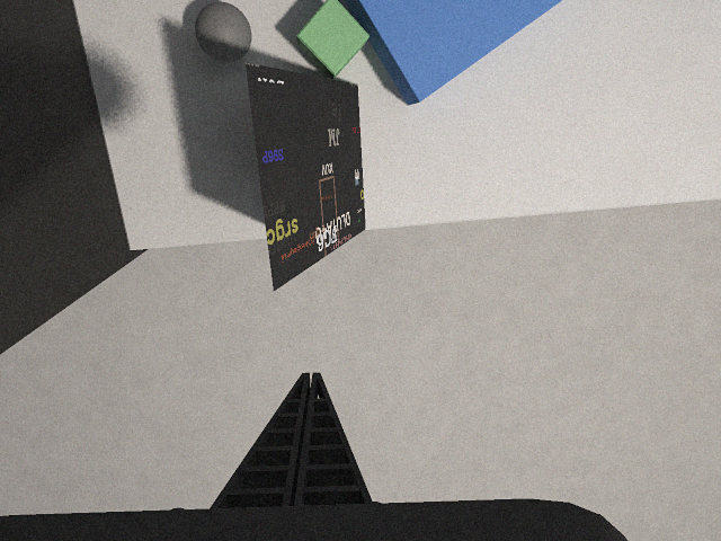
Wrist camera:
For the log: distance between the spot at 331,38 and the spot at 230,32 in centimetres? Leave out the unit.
8
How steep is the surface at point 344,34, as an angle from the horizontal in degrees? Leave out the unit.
0
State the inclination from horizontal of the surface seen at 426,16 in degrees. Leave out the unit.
0
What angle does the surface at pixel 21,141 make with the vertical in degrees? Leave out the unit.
0
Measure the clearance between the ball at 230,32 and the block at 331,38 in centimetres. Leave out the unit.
4
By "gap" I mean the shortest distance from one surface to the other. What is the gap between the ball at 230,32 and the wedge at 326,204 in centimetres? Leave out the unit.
3
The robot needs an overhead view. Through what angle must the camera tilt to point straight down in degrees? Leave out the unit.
18
